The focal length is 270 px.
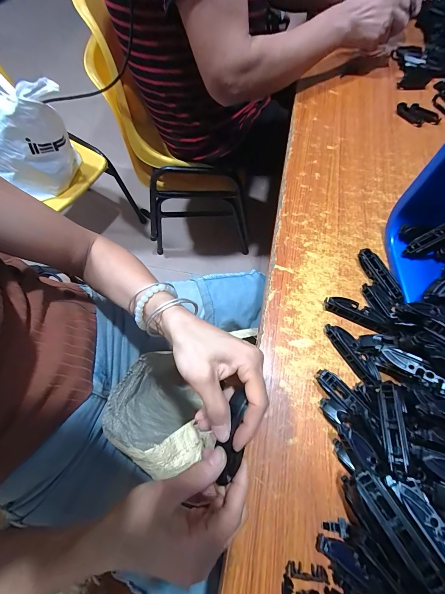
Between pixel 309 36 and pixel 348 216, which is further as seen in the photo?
pixel 309 36

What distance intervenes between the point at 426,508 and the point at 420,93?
67.3 cm

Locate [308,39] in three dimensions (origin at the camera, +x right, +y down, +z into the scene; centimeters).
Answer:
(15.0, -44.7, 46.2)

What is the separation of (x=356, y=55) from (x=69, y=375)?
0.79 meters

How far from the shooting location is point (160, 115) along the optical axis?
600mm

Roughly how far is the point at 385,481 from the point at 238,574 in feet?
0.50

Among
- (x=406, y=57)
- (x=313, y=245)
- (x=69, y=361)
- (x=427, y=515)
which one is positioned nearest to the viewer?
(x=427, y=515)

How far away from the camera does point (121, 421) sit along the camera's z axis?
0.39 meters

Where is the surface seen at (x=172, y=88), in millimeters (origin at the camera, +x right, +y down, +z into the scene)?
(-100, -420, 536)

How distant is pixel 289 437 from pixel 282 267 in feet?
0.67

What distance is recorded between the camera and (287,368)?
308 millimetres

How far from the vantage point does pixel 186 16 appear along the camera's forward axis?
0.39 meters

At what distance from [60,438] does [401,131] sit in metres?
0.72

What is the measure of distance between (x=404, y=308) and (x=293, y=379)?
0.465 feet

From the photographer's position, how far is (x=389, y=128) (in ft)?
1.61

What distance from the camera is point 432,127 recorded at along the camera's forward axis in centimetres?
47.6

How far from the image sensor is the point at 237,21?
1.252ft

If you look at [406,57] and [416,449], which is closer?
[416,449]

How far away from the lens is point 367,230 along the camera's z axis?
387 mm

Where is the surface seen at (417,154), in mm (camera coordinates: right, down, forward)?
(332, -242, 453)

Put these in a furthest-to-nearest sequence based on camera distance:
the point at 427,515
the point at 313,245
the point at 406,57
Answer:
the point at 406,57
the point at 313,245
the point at 427,515

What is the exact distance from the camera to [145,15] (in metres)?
0.43
